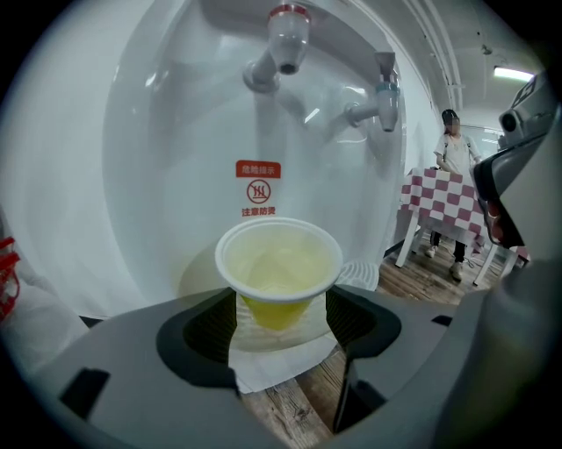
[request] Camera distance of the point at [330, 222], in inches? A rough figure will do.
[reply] The point at [330, 222] is at a depth of 6 in.
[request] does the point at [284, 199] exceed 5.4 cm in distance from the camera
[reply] Yes.
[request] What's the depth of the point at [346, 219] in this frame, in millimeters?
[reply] The distance from the camera to the point at [346, 219] is 149 mm.
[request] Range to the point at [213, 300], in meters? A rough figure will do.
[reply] The point at [213, 300] appears at a camera distance of 0.06 m.
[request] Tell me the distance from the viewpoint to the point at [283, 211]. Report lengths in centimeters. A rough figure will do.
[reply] The point at [283, 211] lies at roughly 11 cm from the camera.
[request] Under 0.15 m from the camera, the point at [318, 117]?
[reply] Yes.
